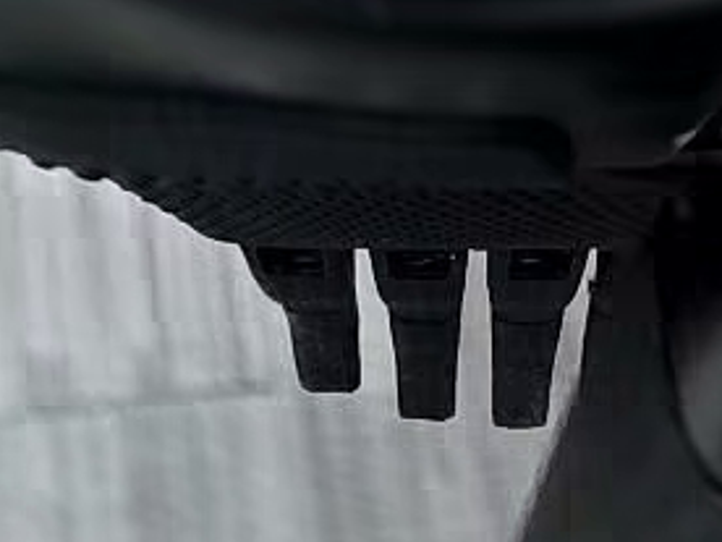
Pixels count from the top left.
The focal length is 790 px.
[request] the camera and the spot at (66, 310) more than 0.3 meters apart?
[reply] yep
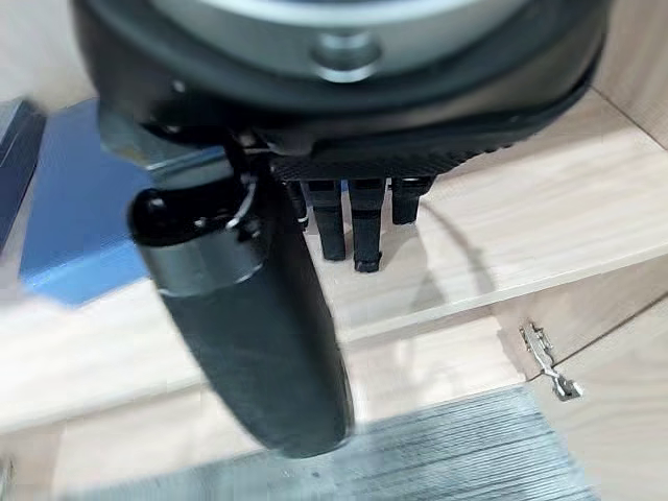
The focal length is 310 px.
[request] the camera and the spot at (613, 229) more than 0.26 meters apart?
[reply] nope
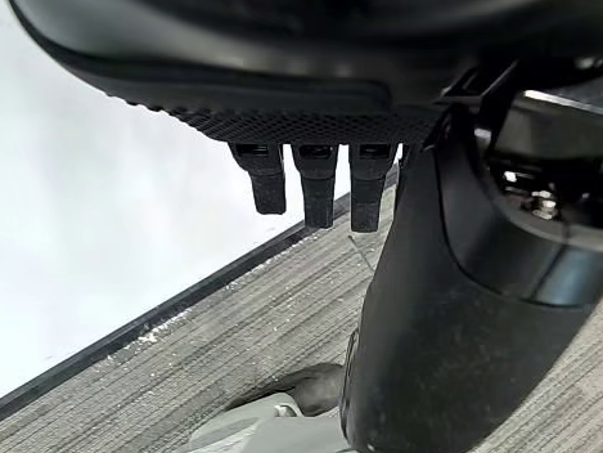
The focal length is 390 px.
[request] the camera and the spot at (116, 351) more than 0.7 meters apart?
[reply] nope
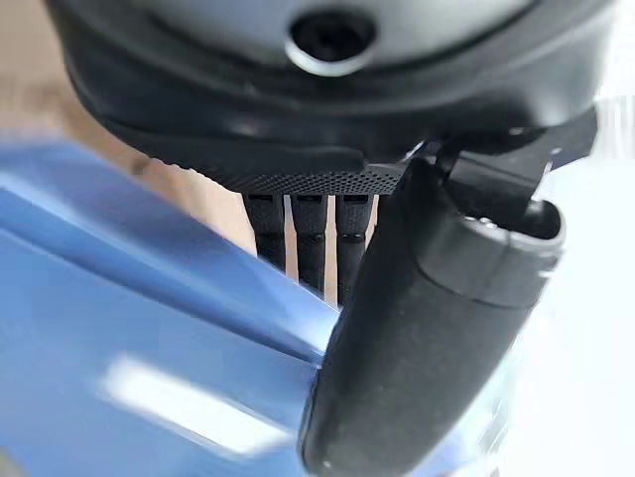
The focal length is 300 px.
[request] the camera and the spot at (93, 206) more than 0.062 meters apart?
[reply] yep
